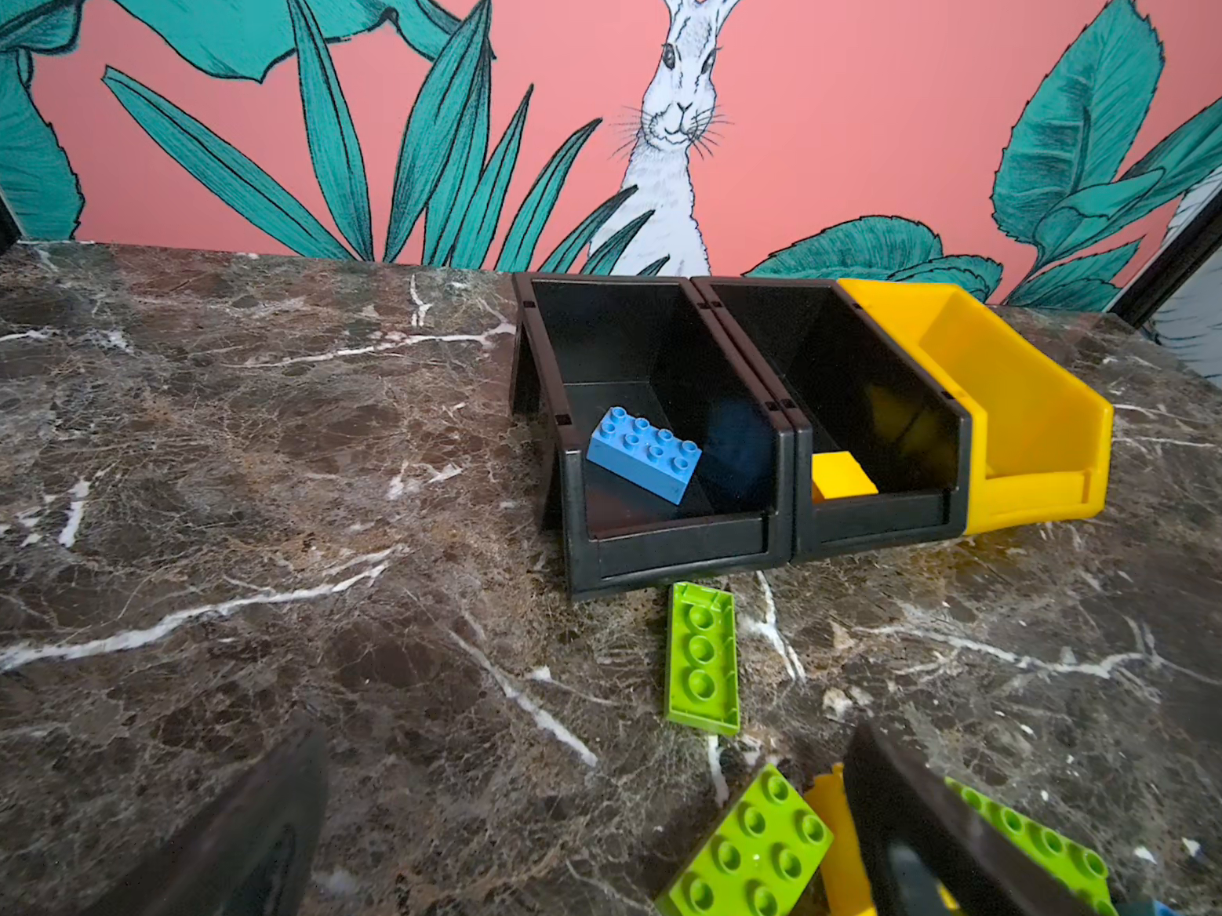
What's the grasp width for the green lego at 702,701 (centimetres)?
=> The green lego at 702,701: about 3.3 centimetres.
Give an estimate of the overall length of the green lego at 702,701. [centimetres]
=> 6.6 centimetres or so.
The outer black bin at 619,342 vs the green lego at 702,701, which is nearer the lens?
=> the green lego
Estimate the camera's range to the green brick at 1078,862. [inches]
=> Estimated at 8.5 inches.
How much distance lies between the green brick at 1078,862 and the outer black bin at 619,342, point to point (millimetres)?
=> My estimate is 327 millimetres.
